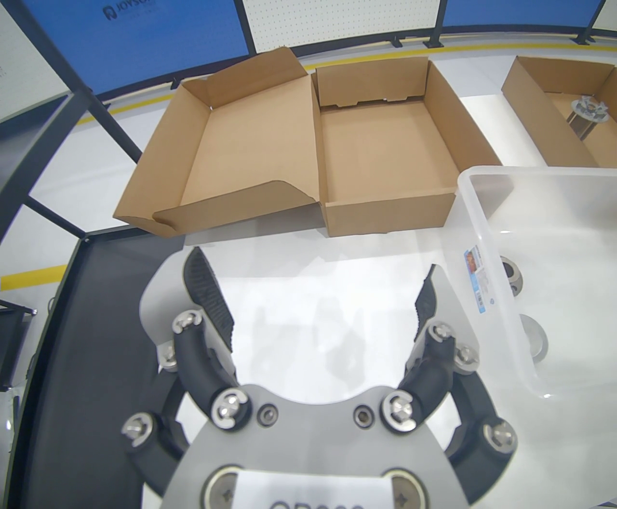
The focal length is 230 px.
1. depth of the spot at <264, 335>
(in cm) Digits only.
25.5
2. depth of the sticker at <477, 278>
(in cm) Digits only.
19.5
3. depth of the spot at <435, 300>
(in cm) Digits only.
9.8
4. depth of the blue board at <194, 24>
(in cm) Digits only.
105.9
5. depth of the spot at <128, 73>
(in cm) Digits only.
120.8
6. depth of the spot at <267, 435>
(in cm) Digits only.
5.7
